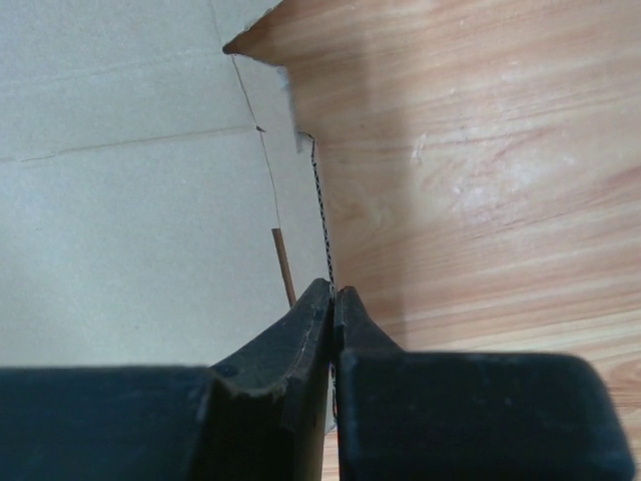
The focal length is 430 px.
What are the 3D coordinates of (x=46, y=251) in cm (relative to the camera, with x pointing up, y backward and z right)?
(-0.5, -22.3, -13.6)

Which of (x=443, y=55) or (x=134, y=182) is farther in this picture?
(x=134, y=182)

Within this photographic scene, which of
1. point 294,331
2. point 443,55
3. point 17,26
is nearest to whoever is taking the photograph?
point 294,331

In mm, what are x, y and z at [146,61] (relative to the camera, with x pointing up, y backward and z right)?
(73, -180, -71)

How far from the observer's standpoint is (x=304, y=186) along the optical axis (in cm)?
18.5

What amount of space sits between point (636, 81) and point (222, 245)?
0.180 metres

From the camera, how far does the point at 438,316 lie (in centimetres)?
19.1

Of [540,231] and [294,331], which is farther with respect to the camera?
[540,231]

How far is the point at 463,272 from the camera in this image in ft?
0.599

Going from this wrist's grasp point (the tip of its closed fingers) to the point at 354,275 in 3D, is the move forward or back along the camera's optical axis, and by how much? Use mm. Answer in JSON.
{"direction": "forward", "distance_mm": 45}

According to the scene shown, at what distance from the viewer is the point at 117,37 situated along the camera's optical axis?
0.179m

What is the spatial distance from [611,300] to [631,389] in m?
0.045

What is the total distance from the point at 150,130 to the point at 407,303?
13.6cm

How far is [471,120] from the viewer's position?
164 millimetres

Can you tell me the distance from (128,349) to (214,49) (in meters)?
0.158

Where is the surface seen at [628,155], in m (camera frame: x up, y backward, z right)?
(0.032, -0.155, 0.118)

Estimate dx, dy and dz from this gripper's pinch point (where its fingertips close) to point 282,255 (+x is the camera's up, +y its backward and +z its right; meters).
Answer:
(0.011, -0.047, -0.022)

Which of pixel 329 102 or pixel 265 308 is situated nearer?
pixel 329 102

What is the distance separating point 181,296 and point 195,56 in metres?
0.110

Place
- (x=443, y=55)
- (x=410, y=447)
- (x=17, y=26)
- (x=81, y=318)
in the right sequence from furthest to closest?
(x=81, y=318) > (x=17, y=26) > (x=443, y=55) > (x=410, y=447)

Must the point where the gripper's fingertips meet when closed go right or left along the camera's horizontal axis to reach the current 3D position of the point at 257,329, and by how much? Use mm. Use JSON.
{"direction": "left", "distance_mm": 35}

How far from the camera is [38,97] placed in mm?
195

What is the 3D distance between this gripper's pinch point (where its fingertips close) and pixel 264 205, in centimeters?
6.0

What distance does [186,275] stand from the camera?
0.693 feet

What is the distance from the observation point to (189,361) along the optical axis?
9.00 inches

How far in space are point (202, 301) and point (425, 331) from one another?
0.353 ft

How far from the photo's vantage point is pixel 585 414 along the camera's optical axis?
1.22 inches
